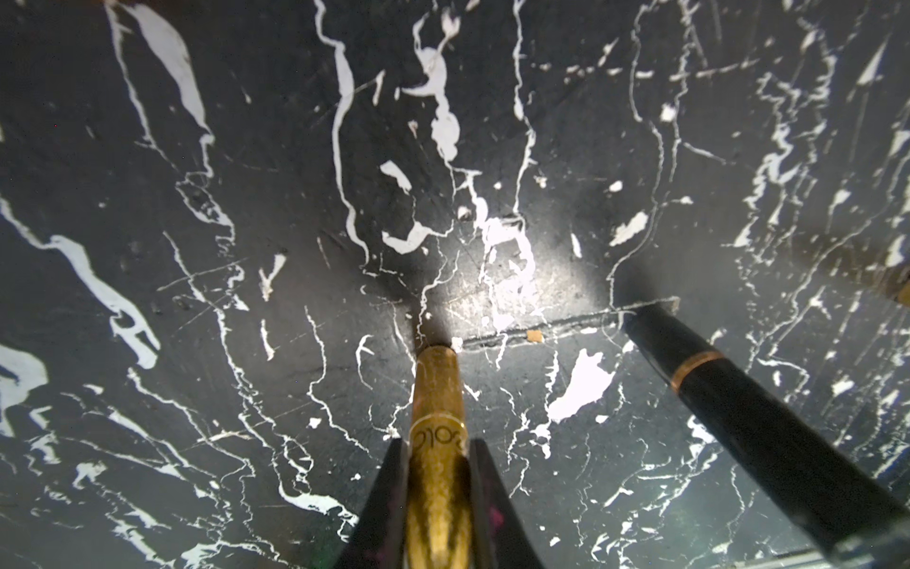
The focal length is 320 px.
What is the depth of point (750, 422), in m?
0.090
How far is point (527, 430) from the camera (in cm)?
16.0
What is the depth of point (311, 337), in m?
0.125
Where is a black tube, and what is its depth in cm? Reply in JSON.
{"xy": [715, 394], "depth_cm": 9.9}
